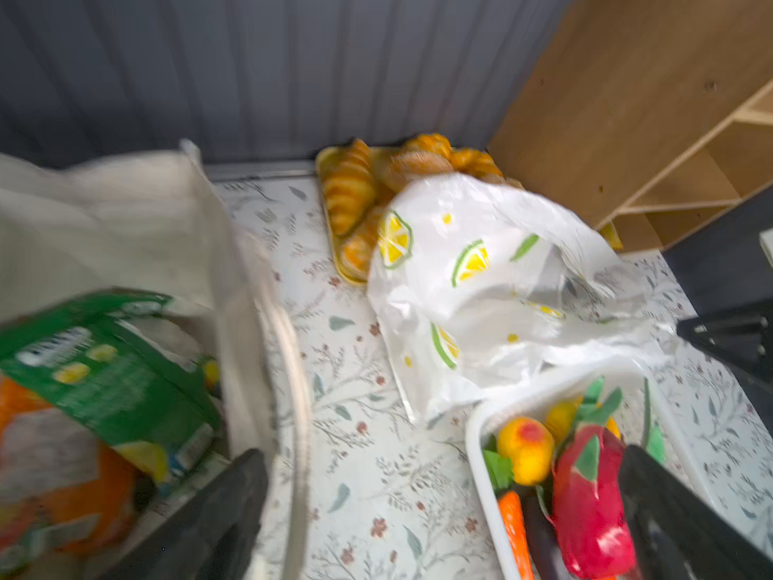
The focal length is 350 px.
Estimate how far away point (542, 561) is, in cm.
36.6
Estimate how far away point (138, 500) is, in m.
0.287
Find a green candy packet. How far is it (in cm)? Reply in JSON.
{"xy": [76, 352], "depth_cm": 26.1}
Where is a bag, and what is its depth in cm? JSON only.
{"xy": [493, 278], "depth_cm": 49.3}
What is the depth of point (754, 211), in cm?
62.7
